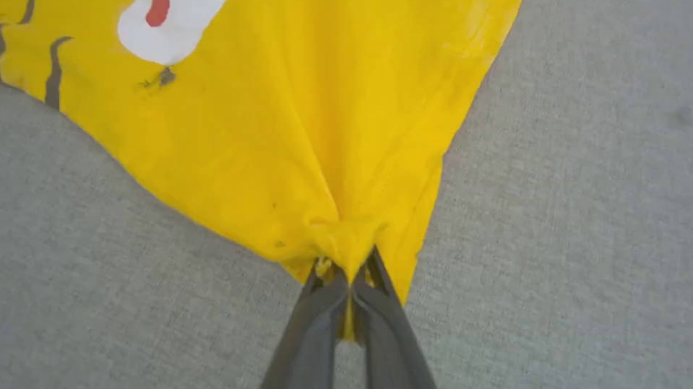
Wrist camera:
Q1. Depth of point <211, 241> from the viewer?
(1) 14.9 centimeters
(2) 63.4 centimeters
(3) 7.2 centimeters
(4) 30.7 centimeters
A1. (1) 14.9 centimeters

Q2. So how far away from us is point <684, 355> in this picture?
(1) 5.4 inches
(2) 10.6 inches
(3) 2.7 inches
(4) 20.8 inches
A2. (1) 5.4 inches

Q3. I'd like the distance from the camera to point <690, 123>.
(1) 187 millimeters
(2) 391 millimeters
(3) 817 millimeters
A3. (1) 187 millimeters

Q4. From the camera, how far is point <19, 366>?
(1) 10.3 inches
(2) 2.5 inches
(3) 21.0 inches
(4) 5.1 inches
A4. (4) 5.1 inches

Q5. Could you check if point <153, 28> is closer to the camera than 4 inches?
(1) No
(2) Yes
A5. (1) No

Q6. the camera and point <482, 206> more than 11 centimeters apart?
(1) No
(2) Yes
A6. (2) Yes

